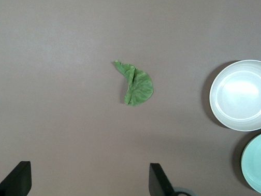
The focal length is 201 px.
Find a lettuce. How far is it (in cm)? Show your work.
Position in the image: (137, 85)
Edge pixels: (130, 64), (141, 103)
Span in the image = √((141 − 130)² + (103 − 64)²) = 41 px
Physical span ≈ 12.1 cm
Distance from the camera = focal length × physical span / span in the image = 201 × 12.1 / 41 = 59.3 cm
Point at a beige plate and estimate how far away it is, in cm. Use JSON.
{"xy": [240, 95], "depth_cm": 56.6}
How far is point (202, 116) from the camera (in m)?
0.587
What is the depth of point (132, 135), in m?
0.612
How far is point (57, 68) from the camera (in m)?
0.611
